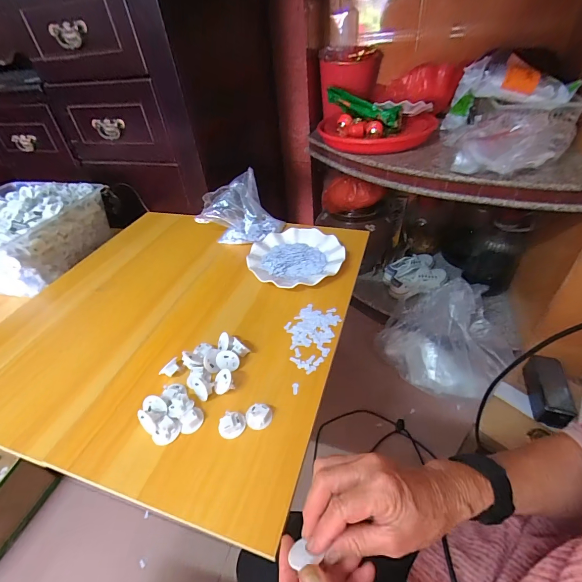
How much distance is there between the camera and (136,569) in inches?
28.68

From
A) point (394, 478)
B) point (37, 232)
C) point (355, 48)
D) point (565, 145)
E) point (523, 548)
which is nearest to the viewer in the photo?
point (394, 478)

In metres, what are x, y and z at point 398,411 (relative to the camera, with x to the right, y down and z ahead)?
(0.322, 0.359, 0.977)

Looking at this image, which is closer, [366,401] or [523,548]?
[523,548]

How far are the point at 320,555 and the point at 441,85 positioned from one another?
119.8 centimetres

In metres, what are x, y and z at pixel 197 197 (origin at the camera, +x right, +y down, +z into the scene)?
(-0.238, -0.238, 0.833)

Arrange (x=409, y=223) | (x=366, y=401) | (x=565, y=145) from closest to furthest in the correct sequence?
1. (x=565, y=145)
2. (x=366, y=401)
3. (x=409, y=223)

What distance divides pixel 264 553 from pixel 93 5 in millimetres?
900

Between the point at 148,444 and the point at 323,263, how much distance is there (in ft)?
1.337

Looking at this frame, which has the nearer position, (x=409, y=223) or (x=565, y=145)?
(x=565, y=145)

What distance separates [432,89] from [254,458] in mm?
1125

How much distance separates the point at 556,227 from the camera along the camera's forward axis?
0.876 metres

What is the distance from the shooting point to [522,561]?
33.2 centimetres

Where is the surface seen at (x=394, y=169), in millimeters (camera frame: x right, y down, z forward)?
(273, -322, 866)

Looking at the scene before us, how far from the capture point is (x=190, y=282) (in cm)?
62.9

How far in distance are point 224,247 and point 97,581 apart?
776 millimetres

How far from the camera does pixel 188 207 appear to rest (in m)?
0.868

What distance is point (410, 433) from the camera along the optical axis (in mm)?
911

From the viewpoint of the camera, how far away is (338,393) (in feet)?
3.373

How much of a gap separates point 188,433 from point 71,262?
1.924 ft

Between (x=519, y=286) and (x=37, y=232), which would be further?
(x=519, y=286)

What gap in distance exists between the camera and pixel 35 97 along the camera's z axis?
0.819 meters

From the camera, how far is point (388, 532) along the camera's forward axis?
268mm
